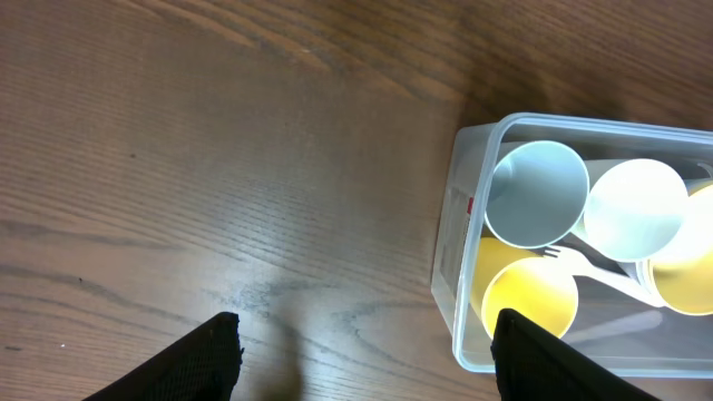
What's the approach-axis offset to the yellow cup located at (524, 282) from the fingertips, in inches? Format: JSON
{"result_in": 5.8}
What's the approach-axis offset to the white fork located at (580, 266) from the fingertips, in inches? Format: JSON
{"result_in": 8.9}
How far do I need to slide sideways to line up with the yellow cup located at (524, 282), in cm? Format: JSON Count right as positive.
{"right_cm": 12.5}
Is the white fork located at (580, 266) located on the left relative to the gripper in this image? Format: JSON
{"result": false}
